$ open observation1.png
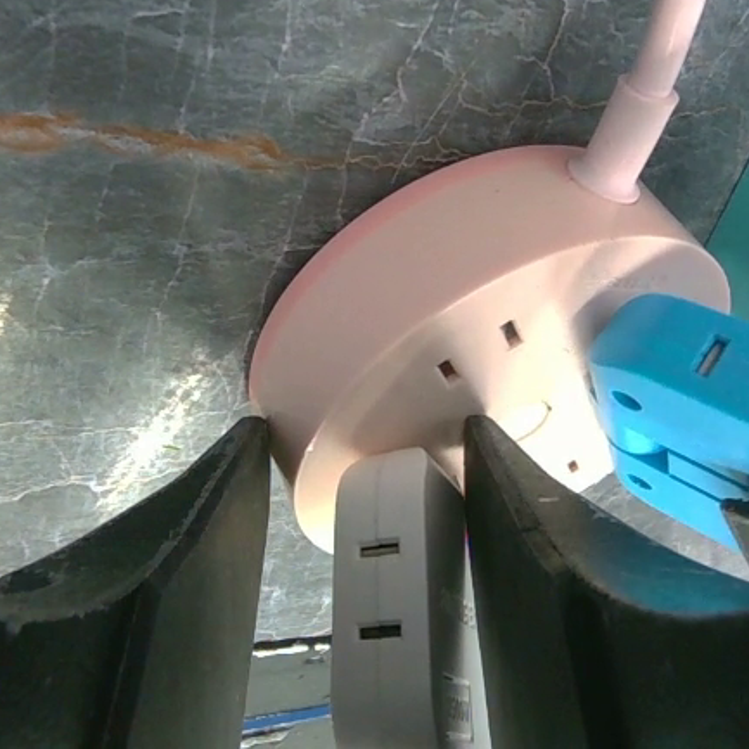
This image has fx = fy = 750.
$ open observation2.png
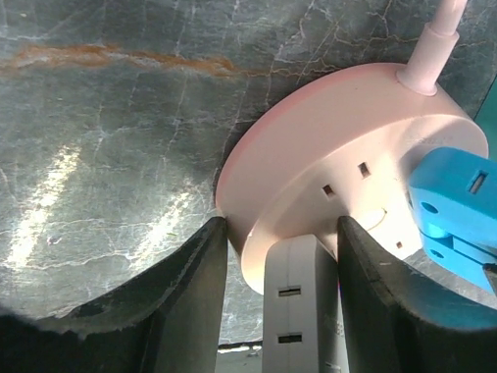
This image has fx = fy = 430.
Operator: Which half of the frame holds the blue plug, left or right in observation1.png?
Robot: right
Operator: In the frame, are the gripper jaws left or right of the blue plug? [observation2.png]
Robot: left
